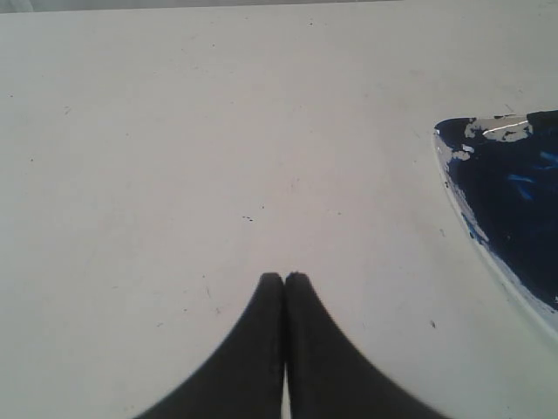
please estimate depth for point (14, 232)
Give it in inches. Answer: 12.6 in
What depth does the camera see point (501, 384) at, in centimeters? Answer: 23.0 cm
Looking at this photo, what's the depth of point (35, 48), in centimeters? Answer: 55.5 cm
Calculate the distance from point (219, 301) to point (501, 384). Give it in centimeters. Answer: 16.4 cm
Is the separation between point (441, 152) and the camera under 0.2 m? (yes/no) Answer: no
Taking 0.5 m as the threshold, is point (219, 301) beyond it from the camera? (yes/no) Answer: no
